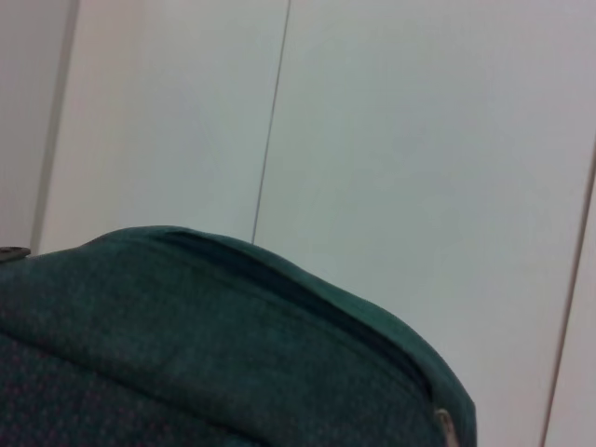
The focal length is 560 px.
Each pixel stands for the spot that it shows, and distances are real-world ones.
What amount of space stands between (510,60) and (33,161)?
1021 millimetres

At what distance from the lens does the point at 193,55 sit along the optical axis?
2.532 feet

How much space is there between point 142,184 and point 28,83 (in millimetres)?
503

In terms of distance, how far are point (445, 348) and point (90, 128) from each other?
780mm

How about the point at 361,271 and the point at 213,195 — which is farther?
the point at 213,195

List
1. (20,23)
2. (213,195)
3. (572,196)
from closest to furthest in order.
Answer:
1. (572,196)
2. (213,195)
3. (20,23)

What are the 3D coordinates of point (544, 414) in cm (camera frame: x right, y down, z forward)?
(17.3, 13.7, 41.1)

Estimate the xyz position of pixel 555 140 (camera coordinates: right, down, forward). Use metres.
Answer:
(0.184, -0.063, 0.418)

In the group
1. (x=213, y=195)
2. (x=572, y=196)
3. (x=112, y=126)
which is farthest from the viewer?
(x=112, y=126)

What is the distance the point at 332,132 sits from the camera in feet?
1.883

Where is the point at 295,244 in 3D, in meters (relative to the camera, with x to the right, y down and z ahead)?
(-0.009, 0.020, 0.598)

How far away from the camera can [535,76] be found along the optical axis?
0.431m

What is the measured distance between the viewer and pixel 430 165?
0.489 metres

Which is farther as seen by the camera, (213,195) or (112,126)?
(112,126)

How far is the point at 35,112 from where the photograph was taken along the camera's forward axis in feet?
3.830

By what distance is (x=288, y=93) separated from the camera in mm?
626

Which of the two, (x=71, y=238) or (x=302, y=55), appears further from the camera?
(x=71, y=238)

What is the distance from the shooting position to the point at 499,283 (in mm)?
439

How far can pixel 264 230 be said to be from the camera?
2.084 feet

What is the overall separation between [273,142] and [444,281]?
0.266m

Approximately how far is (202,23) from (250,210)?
11.17 inches

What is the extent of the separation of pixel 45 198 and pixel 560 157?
3.305ft

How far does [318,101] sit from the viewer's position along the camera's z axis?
59.2cm
